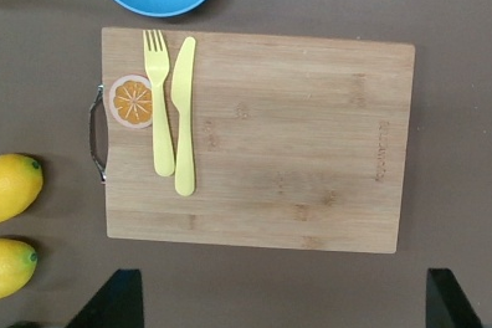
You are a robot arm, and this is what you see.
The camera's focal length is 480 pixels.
fingertip aim correction toward the orange at (x=131, y=92) = Left by 18.5 cm, then up by 3.7 cm.
